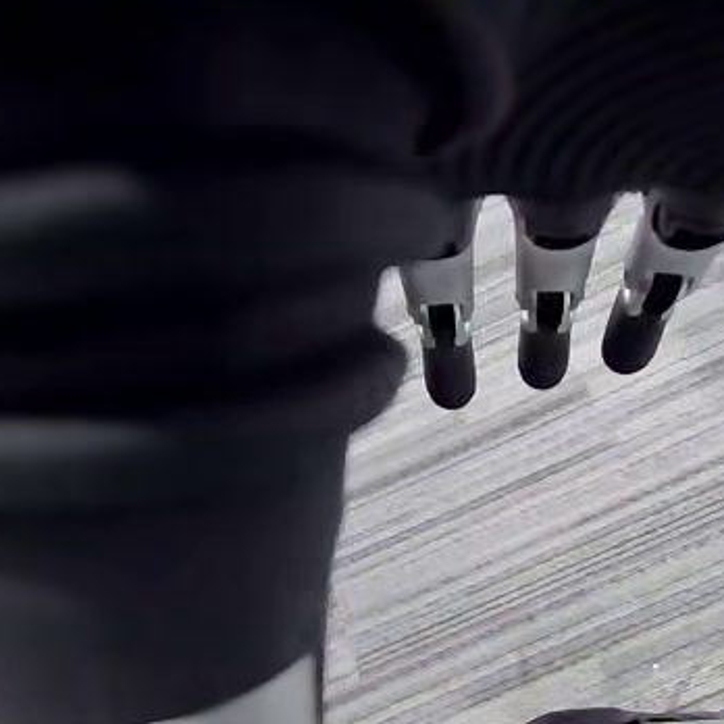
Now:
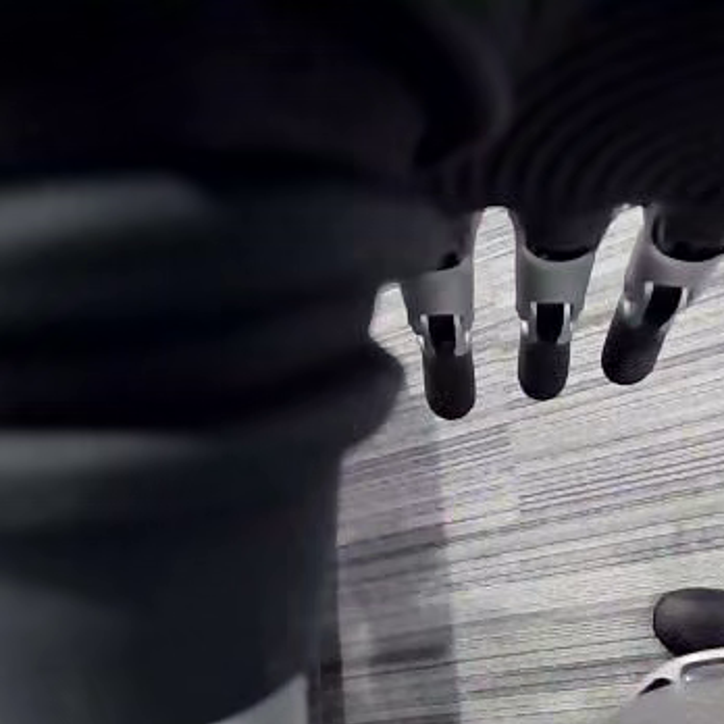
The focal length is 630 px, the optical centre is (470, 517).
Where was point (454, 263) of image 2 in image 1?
on the gripper
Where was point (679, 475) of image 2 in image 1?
[510, 604]
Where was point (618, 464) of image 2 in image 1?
[451, 605]
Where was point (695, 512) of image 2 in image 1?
[533, 637]
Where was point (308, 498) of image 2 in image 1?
on the gripper
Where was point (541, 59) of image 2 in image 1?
on the gripper
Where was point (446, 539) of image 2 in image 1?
hidden
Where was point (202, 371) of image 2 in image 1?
on the gripper
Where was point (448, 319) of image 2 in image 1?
on the gripper
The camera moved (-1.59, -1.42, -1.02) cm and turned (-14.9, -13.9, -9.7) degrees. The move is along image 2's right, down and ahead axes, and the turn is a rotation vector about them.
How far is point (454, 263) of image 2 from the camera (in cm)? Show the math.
Match in image 1: it moves with the camera, so can't triangulate
Depth by eye ≈ 11.3 cm
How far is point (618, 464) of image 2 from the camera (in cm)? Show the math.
Match in image 1: (451, 605)
Lens distortion: small
Without the rotation = (451, 605) rotated by (14.9, 13.9, 9.7) degrees = (605, 449)
Parallax in y = 449 − 464 = -15 px
Pixels from centre = 449 − 517 = -68 px
Depth = (focal length × move down − pixels from centre × move ahead) / parallax = (630 × (-1.42) − (-68) × (-1.02)) / (-15) = (-894.6 − 69.36) / (-15) = -963.96 / (-15) = 64.3 cm
